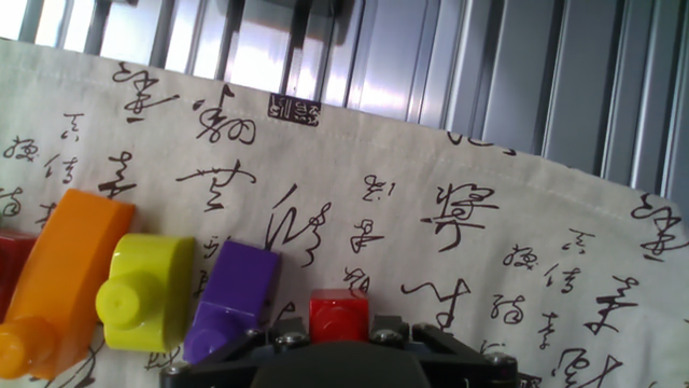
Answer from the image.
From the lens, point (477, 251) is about 0.29m away.
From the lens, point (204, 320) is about 0.24m away.
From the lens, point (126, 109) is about 0.29m away.
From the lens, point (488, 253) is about 0.29m away.
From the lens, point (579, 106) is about 0.31m away.
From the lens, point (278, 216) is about 0.29m away.
